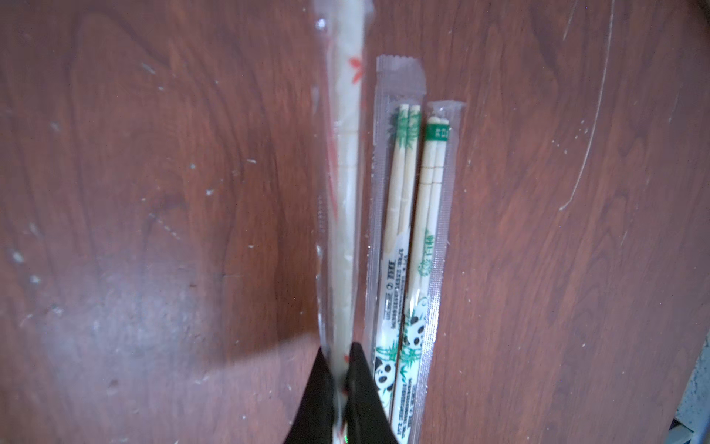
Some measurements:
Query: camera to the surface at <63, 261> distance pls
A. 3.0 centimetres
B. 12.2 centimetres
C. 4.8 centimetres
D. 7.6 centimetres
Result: D
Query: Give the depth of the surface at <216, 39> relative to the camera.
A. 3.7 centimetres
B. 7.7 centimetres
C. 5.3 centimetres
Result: B
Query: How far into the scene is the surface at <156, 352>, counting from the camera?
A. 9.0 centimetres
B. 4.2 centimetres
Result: A
